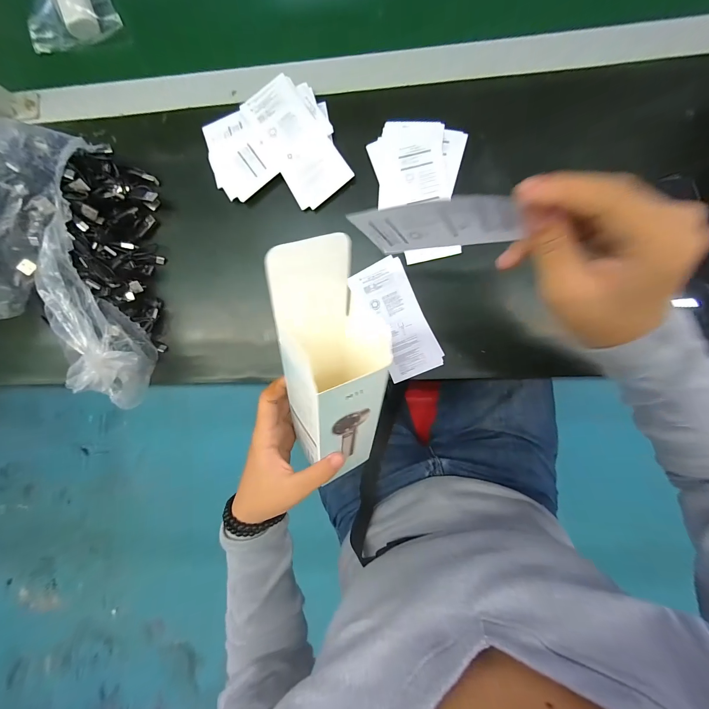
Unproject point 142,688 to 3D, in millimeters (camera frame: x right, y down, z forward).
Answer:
(-765, 1203, 1144)

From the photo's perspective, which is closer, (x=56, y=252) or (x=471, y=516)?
(x=56, y=252)

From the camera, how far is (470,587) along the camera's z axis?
227mm

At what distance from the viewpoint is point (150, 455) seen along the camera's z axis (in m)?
1.18

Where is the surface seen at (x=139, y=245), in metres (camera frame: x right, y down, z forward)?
(-0.236, -0.119, 0.348)

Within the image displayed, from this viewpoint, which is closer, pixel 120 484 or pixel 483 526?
pixel 483 526

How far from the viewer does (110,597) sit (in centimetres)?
117.4

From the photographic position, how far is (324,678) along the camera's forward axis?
199 millimetres

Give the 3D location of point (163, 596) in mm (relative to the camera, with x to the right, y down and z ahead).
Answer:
(-722, 911, 1196)

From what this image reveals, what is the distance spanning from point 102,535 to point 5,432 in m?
0.58

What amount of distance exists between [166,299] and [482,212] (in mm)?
341

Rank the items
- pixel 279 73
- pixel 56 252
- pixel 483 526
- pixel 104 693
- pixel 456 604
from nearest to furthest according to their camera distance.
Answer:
pixel 456 604
pixel 56 252
pixel 279 73
pixel 483 526
pixel 104 693

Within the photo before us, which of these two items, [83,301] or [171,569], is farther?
[171,569]

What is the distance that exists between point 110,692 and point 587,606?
1738 millimetres

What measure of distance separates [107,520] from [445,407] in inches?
53.56

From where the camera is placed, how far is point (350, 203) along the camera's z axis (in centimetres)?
33.7

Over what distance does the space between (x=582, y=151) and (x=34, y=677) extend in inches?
86.58

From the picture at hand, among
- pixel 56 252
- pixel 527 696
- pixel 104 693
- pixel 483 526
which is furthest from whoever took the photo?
pixel 104 693

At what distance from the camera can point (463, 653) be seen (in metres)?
0.19

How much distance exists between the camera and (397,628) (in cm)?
21.2

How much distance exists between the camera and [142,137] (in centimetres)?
36.0

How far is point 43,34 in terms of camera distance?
37.1 centimetres

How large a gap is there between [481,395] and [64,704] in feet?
6.18
